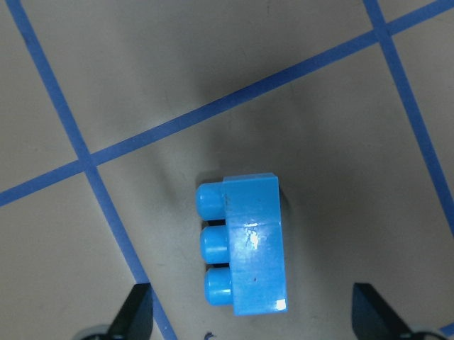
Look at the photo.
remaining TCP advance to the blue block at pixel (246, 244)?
approximately 2.4 in
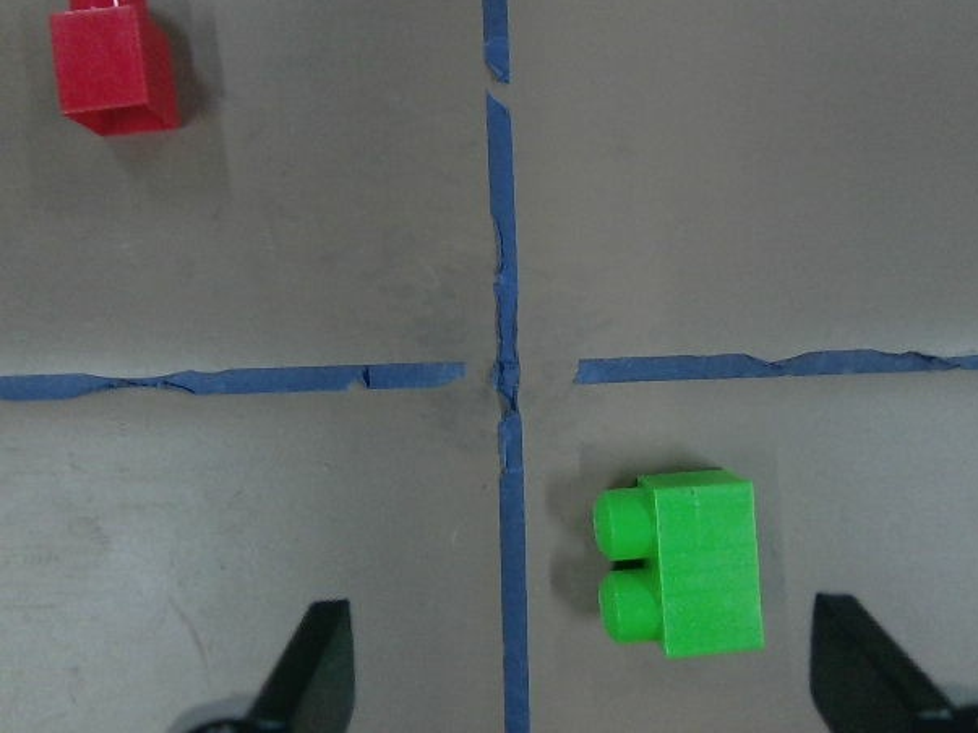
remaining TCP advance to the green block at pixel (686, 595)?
approximately 4.5 in
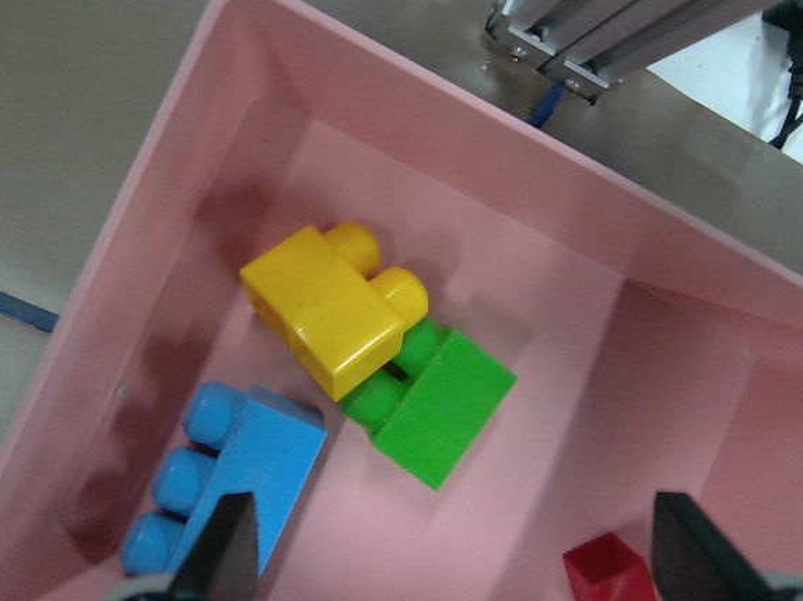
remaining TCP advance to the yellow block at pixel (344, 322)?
approximately 4.5 in
